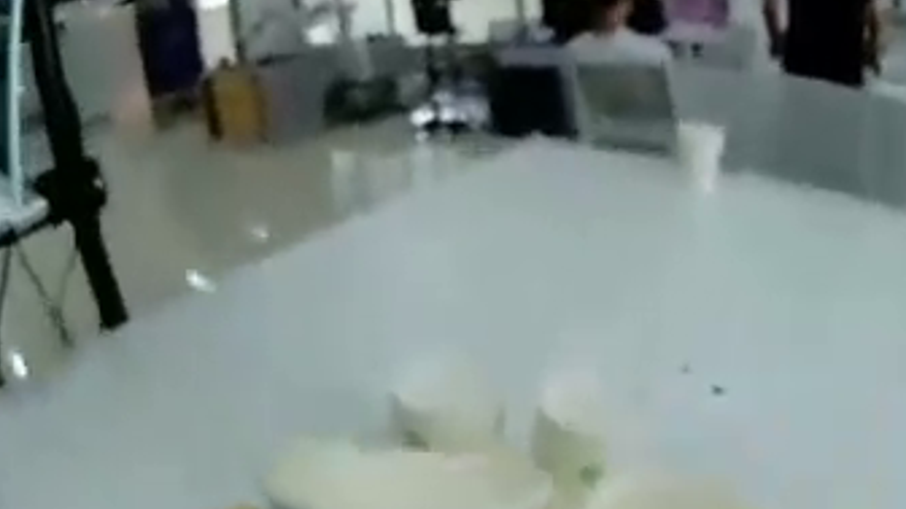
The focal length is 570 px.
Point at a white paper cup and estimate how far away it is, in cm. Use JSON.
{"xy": [446, 408], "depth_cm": 26.8}
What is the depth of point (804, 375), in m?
0.349
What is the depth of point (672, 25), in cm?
235.5
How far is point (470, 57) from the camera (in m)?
4.929
